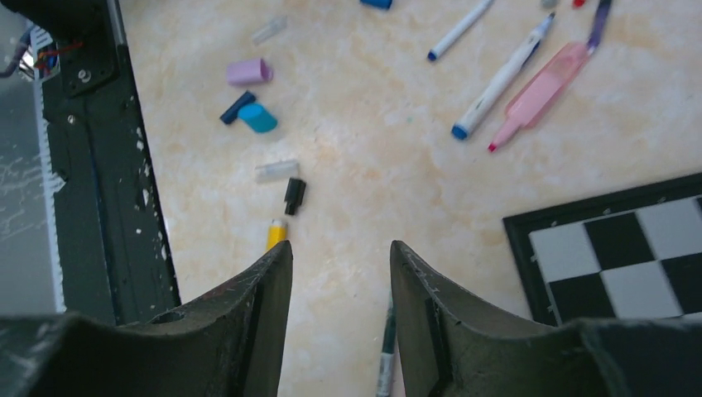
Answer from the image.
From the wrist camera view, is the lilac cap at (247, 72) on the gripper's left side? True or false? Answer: true
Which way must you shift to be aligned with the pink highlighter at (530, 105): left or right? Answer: right
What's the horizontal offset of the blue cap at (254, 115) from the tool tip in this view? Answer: left: 8.3cm
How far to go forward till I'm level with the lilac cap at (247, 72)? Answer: around 24.6cm
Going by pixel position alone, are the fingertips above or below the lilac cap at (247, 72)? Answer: below
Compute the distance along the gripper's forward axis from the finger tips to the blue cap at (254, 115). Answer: around 18.9cm
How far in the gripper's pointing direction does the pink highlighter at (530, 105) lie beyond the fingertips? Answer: around 16.4cm
